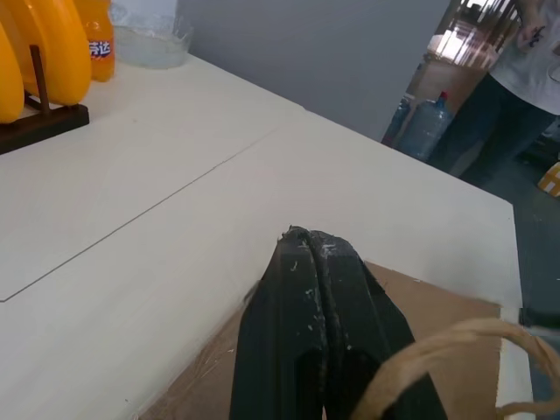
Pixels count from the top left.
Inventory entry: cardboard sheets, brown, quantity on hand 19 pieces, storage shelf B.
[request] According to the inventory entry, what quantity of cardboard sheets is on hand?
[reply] 19 pieces
[request] How far is the person at 515,80 from me, looking through this camera, in centimetres? Roughly is fine.
[reply] 113
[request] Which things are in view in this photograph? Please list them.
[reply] Gripper, white table, cardboard, twisted tan strand, orange objects on a dark stand, orange bottle, clear container, water jug, person
[request] Find the depth of the spot at 59,350. [centimetres] Roughly is fine.
[reply] 23
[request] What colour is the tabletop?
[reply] White
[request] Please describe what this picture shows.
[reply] A dark gripper is positioned over a white table with a piece of brown cardboard on it, while orange objects stand at the upper left and a person stands in the background.
